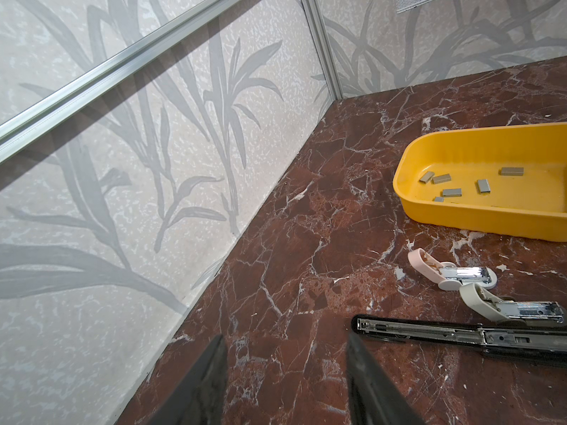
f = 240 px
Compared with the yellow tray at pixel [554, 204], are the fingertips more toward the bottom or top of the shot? bottom
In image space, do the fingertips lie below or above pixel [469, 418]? above
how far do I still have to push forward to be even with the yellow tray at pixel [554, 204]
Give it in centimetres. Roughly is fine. 23 cm
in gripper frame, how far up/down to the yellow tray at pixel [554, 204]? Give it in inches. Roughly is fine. down 2 in
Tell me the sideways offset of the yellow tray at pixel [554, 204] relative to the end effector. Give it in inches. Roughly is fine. right 15 in
